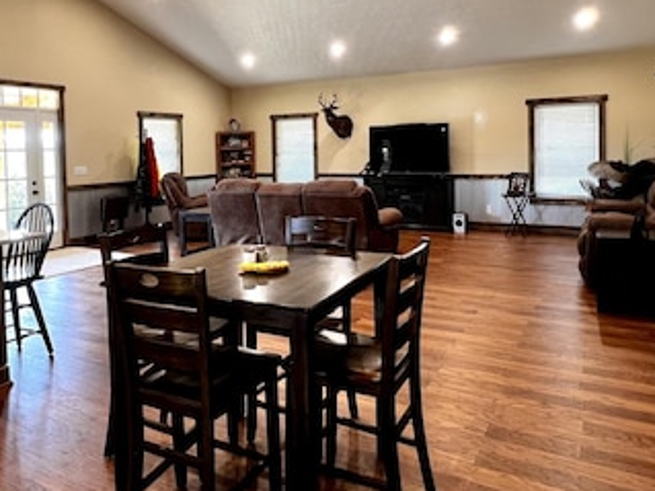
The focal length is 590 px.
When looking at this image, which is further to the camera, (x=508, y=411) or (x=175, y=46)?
(x=175, y=46)

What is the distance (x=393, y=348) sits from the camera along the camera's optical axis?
218 centimetres

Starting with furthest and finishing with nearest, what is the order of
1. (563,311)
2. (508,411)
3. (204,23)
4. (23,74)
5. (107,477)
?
(204,23), (23,74), (563,311), (508,411), (107,477)

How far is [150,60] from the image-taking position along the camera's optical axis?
29.9 ft

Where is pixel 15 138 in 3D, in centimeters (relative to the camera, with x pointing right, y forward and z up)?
(-403, 724, 140)

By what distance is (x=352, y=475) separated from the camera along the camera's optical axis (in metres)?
2.25

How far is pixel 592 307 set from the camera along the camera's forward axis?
16.8 feet

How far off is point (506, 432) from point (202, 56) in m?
8.45

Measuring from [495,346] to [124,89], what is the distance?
6.93 m

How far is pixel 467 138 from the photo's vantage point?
9.50m

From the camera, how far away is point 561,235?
8.90m

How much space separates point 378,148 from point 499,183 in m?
2.05

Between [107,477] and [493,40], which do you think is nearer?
[107,477]

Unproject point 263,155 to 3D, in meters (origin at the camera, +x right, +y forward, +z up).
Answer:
(-1.25, 11.18, 1.80)

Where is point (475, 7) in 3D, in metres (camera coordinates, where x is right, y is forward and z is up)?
(1.93, 7.44, 3.14)

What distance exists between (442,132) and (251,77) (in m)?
3.64

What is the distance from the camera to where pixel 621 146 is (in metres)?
8.60

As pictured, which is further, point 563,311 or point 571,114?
point 571,114

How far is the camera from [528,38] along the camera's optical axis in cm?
811

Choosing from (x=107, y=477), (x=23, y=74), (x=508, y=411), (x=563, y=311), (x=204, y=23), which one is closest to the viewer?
(x=107, y=477)

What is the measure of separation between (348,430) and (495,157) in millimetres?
7168

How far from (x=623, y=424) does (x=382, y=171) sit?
7106mm

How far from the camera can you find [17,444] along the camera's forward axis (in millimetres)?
2895
